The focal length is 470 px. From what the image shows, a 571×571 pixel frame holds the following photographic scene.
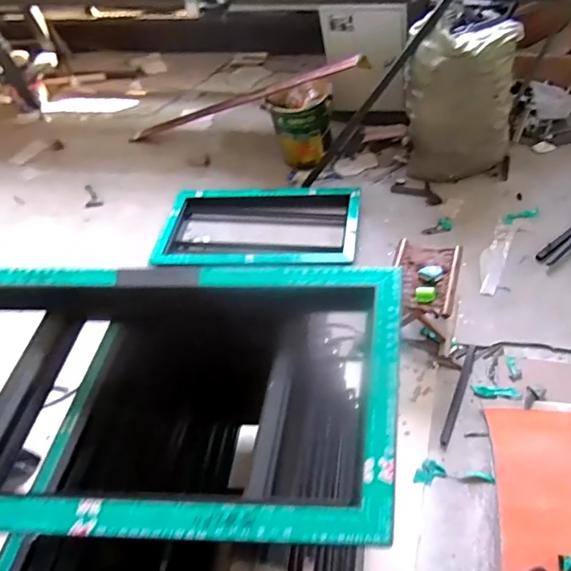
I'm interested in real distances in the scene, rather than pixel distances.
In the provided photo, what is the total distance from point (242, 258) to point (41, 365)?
3.820ft

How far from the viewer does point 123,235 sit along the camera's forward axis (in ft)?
8.271

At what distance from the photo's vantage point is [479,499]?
1320 mm

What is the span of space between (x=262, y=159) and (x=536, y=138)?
1.504m

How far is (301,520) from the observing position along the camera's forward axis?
61.3 centimetres

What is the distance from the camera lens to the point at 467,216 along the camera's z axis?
217.3 cm

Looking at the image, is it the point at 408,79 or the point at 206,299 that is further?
the point at 408,79

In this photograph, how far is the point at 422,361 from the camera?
169.7 centimetres

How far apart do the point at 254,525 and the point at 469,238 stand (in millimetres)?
1827

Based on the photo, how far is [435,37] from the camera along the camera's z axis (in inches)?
75.46

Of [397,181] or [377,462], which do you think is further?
[397,181]

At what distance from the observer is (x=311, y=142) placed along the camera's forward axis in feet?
8.208

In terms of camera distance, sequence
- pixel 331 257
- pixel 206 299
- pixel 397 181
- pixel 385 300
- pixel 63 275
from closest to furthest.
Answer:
pixel 385 300, pixel 63 275, pixel 206 299, pixel 331 257, pixel 397 181

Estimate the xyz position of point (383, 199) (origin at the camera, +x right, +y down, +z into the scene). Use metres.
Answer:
(0.495, -0.417, 2.303)

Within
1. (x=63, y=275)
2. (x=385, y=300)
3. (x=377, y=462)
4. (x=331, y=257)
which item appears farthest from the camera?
(x=331, y=257)

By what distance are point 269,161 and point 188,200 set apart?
47.7 centimetres

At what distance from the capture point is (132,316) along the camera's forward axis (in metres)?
1.260

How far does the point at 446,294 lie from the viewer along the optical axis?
5.031 feet

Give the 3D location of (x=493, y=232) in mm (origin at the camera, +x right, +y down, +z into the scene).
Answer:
(983, -254, 2095)

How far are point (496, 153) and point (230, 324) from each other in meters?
1.522

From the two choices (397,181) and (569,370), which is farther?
(397,181)

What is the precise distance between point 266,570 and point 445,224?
182.8 centimetres

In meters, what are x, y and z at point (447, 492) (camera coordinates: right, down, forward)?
(0.509, 0.652, 1.359)
